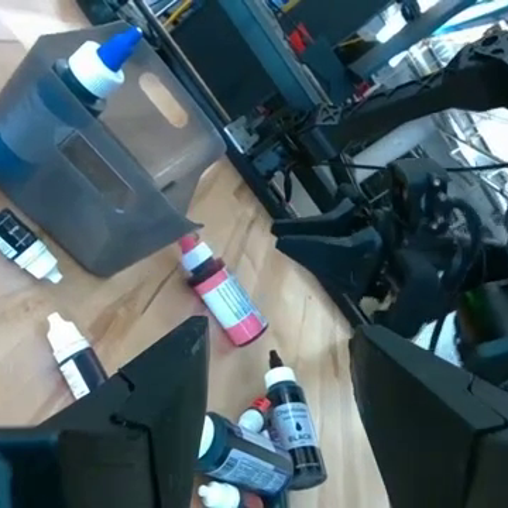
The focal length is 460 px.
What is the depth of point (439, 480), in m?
0.069
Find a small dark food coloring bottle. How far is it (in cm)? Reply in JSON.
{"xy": [240, 457], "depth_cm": 23.3}
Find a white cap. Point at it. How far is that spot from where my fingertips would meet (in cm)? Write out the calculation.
Where the fingertips would meet: pixel (284, 337), depth ≈ 11.0 cm
White cap: pixel (95, 76), depth ≈ 20.4 cm
Ahead = object depth - fingertip depth = 20.4 - 11.0 = 9.4 cm
Right of the fingertips ≈ -7.6 cm
Down from the fingertips ≈ -10.0 cm
Total distance = sqrt(ahead^2 + right^2 + down^2) = sqrt(9.4^2 + (-7.6)^2 + (-10.0)^2) = 15.7 cm
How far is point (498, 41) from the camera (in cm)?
49.2
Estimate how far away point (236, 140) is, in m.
0.596
